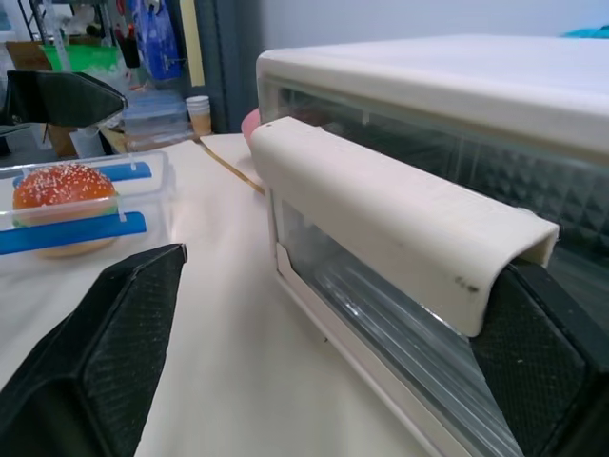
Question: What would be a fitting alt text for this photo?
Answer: Black gripper fingers near a clear-sided box with a white top and a flap-like white piece, on a pale tabletop with a burger in a plastic container.

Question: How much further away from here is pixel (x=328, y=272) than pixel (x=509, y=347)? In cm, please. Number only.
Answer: 20.3

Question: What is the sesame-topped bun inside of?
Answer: It is inside a clear plastic container with blue strips.

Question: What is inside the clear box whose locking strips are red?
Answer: A burger, but the strips are blue.

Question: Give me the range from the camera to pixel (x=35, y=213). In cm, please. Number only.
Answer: 31.9

